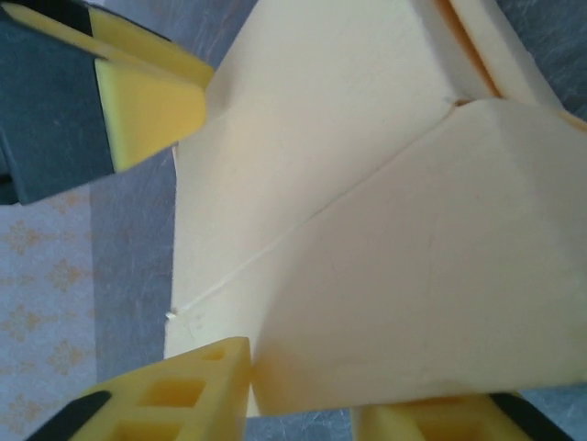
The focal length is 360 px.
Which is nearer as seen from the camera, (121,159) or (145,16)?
(121,159)

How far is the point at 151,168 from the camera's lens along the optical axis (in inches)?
14.27

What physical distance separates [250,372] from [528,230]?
2.82 inches

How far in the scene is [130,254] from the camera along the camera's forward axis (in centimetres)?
42.3

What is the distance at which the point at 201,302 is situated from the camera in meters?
0.133

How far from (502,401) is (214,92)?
14.6cm

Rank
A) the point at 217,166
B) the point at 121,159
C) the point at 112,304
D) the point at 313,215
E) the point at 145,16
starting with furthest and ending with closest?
the point at 112,304, the point at 145,16, the point at 217,166, the point at 121,159, the point at 313,215

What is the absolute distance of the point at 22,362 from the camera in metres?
0.567

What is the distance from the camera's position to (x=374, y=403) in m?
0.062

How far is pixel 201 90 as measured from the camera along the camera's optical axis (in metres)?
0.131

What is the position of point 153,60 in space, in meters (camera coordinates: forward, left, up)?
(0.171, 0.069, 0.075)

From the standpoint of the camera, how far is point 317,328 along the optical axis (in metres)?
0.080

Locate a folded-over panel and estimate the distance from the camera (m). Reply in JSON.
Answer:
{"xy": [441, 276], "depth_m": 0.059}

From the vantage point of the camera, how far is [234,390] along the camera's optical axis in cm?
7.1

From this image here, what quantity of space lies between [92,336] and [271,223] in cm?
67.0

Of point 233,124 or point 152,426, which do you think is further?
point 233,124

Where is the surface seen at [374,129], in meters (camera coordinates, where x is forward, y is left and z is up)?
(0.078, -0.017, 0.019)

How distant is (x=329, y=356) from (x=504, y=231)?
0.043 meters
